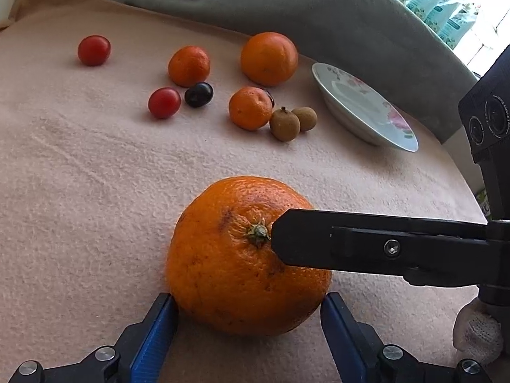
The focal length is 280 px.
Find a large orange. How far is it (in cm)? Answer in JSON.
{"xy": [226, 278], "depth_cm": 9.4}
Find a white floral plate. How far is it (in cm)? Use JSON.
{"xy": [367, 127], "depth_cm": 27.6}
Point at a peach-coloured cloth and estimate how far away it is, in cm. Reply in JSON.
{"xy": [38, 189], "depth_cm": 12.0}
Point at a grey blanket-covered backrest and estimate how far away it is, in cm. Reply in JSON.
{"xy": [339, 17], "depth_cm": 31.6}
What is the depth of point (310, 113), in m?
0.252
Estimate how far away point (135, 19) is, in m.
0.283
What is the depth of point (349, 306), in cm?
16.2
